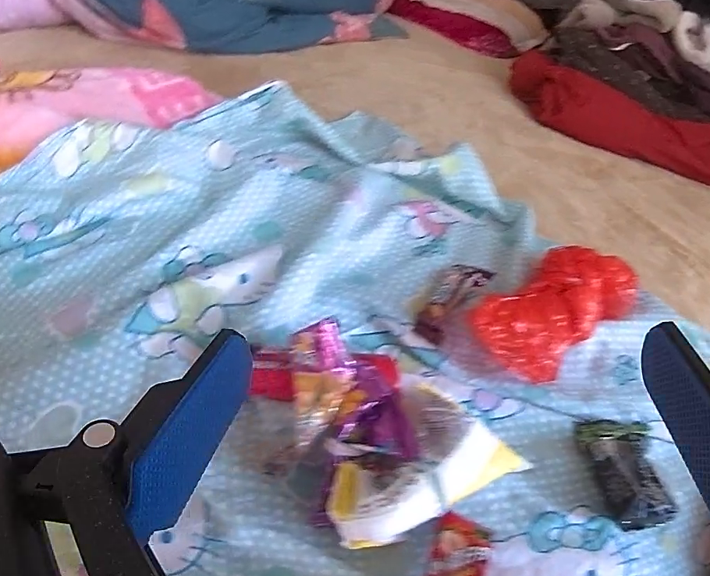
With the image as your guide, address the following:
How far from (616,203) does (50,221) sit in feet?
1.981

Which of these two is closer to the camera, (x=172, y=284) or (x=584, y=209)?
(x=172, y=284)

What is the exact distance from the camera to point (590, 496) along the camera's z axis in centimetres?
22.9

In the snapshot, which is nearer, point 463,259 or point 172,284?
point 172,284

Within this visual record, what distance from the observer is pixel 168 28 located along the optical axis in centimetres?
64.3

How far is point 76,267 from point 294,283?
0.504 feet

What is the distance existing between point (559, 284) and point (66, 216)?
35.2 centimetres

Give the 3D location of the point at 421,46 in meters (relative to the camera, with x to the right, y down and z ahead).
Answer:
(0.136, -0.529, 0.954)

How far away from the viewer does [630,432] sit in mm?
246

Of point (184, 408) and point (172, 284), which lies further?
point (172, 284)

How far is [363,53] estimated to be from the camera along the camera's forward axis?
2.722 feet

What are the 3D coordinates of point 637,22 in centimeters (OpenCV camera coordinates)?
(52.6, -49.4, 68.8)

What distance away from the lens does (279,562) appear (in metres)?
0.192

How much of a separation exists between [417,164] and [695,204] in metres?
0.471

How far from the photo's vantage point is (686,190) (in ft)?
1.996

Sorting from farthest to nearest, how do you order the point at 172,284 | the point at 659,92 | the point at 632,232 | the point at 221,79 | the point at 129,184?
the point at 659,92
the point at 221,79
the point at 632,232
the point at 129,184
the point at 172,284

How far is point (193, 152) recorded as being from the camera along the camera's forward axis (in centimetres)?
37.0

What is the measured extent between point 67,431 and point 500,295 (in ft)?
0.888

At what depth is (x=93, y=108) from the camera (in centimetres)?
39.1

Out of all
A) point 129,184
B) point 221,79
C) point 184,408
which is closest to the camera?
point 184,408

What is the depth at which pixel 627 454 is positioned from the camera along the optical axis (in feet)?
0.762

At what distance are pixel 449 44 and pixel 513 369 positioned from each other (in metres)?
0.989

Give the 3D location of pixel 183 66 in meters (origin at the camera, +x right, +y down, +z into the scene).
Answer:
(-0.269, -0.314, 0.633)
